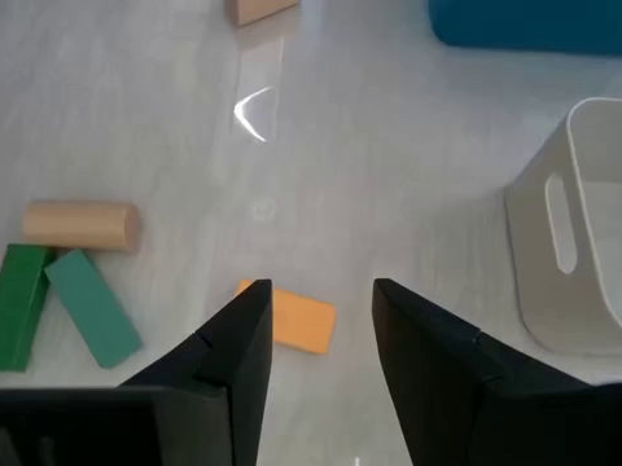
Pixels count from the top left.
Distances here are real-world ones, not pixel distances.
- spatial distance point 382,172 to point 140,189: 168 millimetres
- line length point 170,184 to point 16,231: 102 millimetres
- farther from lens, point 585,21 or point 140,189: point 585,21
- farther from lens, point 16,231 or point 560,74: point 560,74
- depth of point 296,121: 310 millimetres
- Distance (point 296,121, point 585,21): 232 millimetres
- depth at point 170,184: 284 millimetres
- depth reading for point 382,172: 301 millimetres
